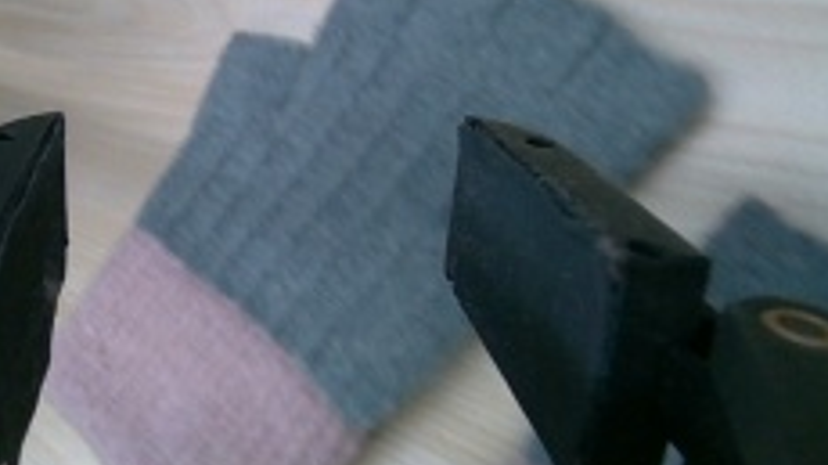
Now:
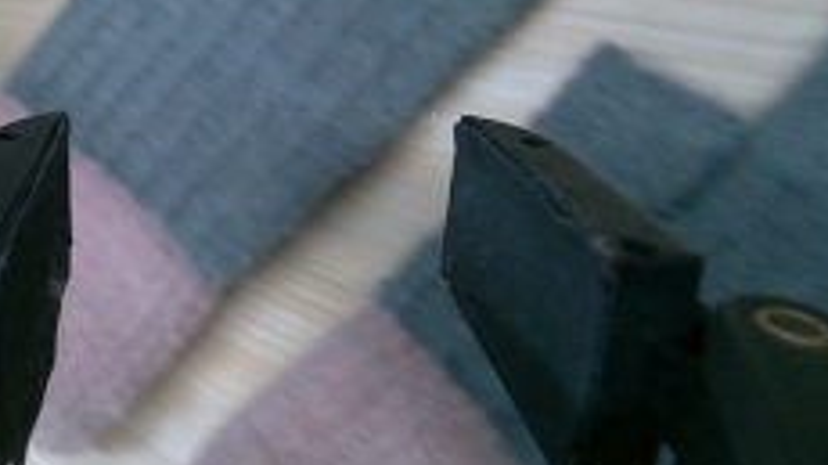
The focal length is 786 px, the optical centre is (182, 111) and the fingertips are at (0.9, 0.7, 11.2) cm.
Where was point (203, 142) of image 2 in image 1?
[338, 284]
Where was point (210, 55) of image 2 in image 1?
[339, 195]
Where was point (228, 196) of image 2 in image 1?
[368, 340]
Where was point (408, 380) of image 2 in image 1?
out of view
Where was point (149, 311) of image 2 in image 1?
[297, 455]
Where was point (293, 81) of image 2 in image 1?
[425, 224]
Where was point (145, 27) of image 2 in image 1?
[272, 163]
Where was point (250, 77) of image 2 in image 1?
[381, 219]
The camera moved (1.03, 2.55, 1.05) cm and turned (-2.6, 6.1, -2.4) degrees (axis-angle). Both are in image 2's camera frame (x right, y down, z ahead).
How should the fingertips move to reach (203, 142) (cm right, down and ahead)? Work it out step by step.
Match in image 1: (338, 284)
Lens distortion: small
Without the rotation = (338, 284) rotated by (2.6, -6.1, 2.4) degrees = (245, 249)
Shift in y = 249 - 142 = 107 px
Pixels from centre = 249 - 111 = 138 px
Depth = (focal length × move down - pixels from centre × move ahead) / shift = (786 × 2.55 - 138 × 1.05) / 107 = (2004.3 - 144.9) / 107 = 1859.4 / 107 = 17.4 cm
Right of the camera = (x - centre x) × depth / focal length = (203 - 182) × 17.4 / 786 = 0.5 cm
Down from the camera = (y - centre y) × depth / focal length = (142 - 111) × 17.4 / 786 = 0.7 cm
From the fingertips = (right, down, depth) - fingertips = (0.5, 0.7, 17.4) - (0.9, 0.7, 11.2) = (-0.4, 0.0, 6.2) cm
If I closed now, would that point be between the fingertips? no
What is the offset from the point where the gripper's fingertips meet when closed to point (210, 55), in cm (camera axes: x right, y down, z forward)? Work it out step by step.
Match in image 1: (339, 195)
Lens distortion: small
Without the rotation = (339, 195) rotated by (2.6, -6.1, 2.4) degrees = (250, 163)
Shift in y = 163 - 55 = 108 px
Pixels from centre = 163 - 111 = 52 px
Depth = (focal length × move down - pixels from centre × move ahead) / shift = (786 × 2.55 - 52 × 1.05) / 108 = (2004.3 - 54.6) / 108 = 1949.7 / 108 = 18.1 cm
Right of the camera = (x - centre x) × depth / focal length = (210 - 182) × 18.1 / 786 = 0.6 cm
Down from the camera = (y - centre y) × depth / focal length = (55 - 111) × 18.1 / 786 = -1.3 cm
From the fingertips = (right, down, depth) - fingertips = (0.6, -1.3, 18.1) - (0.9, 0.7, 11.2) = (-0.3, -2.0, 6.9) cm
If I closed now, would that point be between the fingertips? no
